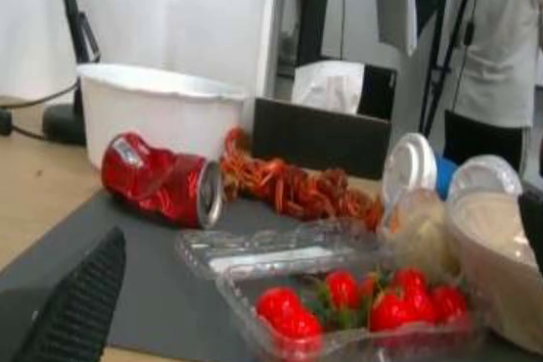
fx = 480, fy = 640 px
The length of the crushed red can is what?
12.8 cm or so.
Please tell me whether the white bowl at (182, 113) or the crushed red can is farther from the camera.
The white bowl sits farther back.
